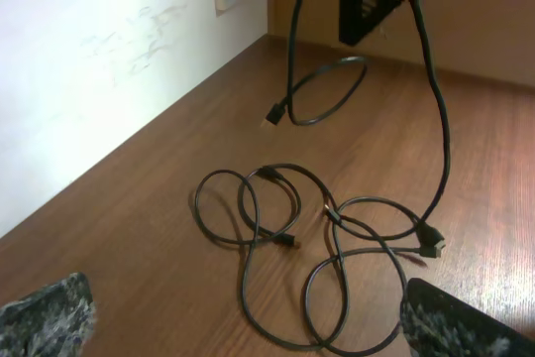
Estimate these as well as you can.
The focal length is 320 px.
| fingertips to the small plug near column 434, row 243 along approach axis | 29.2cm. |
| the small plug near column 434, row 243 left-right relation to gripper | Right. |
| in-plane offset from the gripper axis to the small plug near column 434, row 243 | Right: 25.5cm, then down: 20.5cm. |
